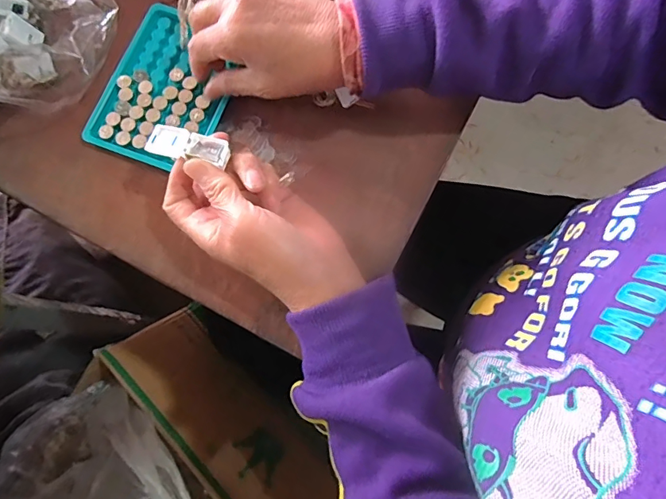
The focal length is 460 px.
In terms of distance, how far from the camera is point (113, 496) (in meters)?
0.45

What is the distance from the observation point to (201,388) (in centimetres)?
57.7

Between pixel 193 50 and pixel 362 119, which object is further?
pixel 362 119

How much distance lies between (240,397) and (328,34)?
47.2 cm

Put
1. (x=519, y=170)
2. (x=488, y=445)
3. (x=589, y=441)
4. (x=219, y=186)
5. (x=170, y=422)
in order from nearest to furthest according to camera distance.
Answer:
(x=589, y=441) → (x=488, y=445) → (x=219, y=186) → (x=170, y=422) → (x=519, y=170)

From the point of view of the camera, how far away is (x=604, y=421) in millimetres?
198

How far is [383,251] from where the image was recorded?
0.33 metres

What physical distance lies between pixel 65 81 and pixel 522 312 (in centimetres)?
39.3

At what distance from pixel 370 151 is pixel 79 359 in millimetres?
655

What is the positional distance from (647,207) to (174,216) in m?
0.27

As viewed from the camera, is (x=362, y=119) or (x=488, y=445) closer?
(x=488, y=445)

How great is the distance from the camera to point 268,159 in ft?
1.13

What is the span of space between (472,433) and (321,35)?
24.8 centimetres

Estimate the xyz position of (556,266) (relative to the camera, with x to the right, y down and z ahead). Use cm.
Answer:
(13.9, 1.0, 28.9)

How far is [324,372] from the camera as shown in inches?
10.98

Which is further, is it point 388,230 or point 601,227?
point 388,230

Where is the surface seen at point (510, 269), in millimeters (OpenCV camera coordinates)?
(139, 15, 364)

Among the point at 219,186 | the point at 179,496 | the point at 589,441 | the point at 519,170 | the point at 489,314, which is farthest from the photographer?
the point at 519,170

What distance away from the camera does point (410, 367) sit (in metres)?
0.28

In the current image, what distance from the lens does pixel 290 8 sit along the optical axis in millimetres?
278

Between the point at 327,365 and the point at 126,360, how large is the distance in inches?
14.65

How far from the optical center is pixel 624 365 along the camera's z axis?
19.6 cm

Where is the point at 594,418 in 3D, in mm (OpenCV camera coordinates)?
(112, 72, 204)
